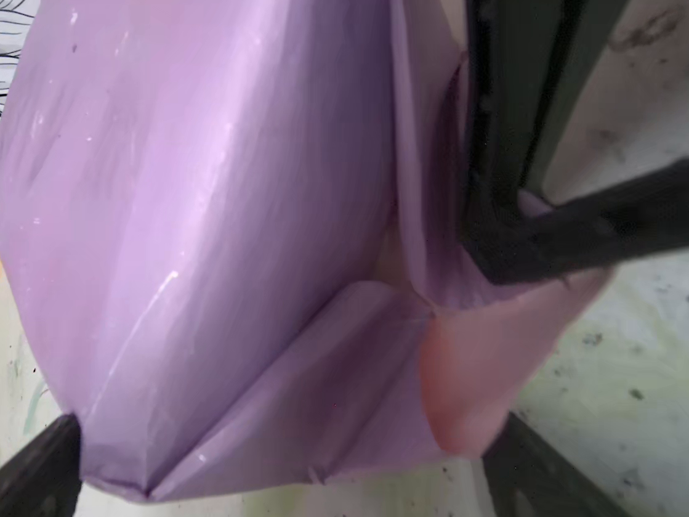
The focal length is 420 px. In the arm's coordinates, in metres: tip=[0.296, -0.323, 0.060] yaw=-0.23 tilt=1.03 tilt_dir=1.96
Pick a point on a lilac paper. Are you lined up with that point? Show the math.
Lilac paper: pixel (226, 127)
Where the gripper would land, going straight down: (389, 417)
Gap right in the picture ≈ 0.019 m, after correcting for the viewing angle (in raw pixels, the point is left of the landing spot)
Gap up in the picture ≈ 0.054 m
Picture right, in the arm's axes = (cos(yaw), sin(yaw)) = (cos(-0.23), sin(-0.23)) = (0.974, -0.228)
Picture up, in the arm's axes = (-sin(yaw), cos(yaw)) = (0.228, 0.974)
Move = gap right · picture right + gap up · picture up = 0.019 · (0.974, -0.228) + 0.054 · (0.228, 0.974) = (0.031, 0.048) m
New position = tip + move = (0.296, -0.323) + (0.031, 0.048) = (0.327, -0.275) m
Distance to move = √(0.031² + 0.048²) = 0.057 m
Lined up (within 0.02 m)? 0.057 ≥ 0.02, so no
